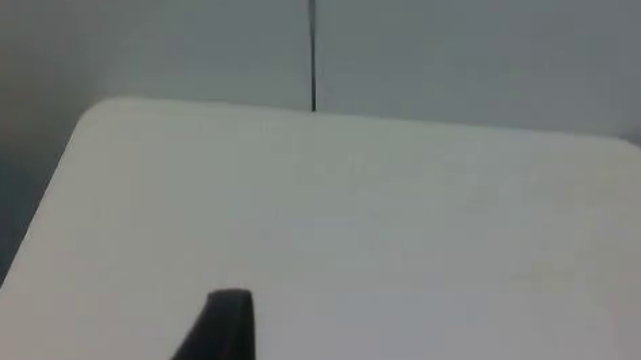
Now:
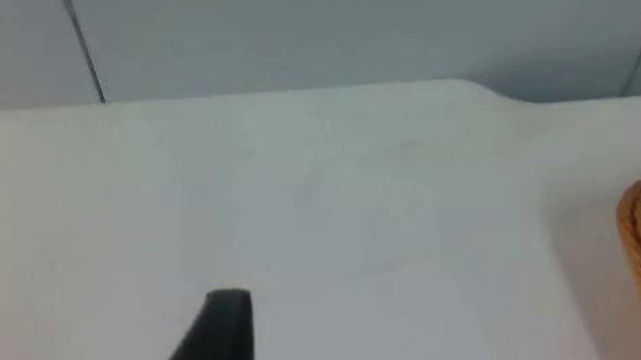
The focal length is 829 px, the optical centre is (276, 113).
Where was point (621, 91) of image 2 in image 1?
out of view
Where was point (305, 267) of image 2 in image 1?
[471, 255]
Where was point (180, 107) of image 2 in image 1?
[378, 123]
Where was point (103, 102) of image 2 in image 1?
[313, 110]
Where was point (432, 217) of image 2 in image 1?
[585, 237]
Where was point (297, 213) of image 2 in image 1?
[468, 215]
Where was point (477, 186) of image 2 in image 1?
[627, 221]
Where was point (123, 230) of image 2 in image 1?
[325, 203]
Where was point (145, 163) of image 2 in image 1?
[346, 158]
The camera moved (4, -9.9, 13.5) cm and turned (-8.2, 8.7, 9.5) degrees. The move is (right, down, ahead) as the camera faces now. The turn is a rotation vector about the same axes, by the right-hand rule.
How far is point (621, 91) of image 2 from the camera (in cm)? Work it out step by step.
In image 1: out of view, so can't triangulate
Depth by eye ≈ 64.5 cm
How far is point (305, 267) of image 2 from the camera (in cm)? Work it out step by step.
In image 1: (471, 255)
Lens distortion: small
With the camera's turn undone = (471, 255) rotated by (8.2, -8.7, -9.5) degrees = (351, 111)
Disparity in y = 111 − 267 = -156 px
Pixels from centre = 111 − 113 = -2 px
Depth = (focal length × move down − pixels from centre × move ahead) ÷ disparity = (829 × (-9.9) − (-2) × 13.5) ÷ (-156) = (-8207.1 − (-27)) ÷ (-156) = -8180.1 ÷ (-156) = 52.4 cm
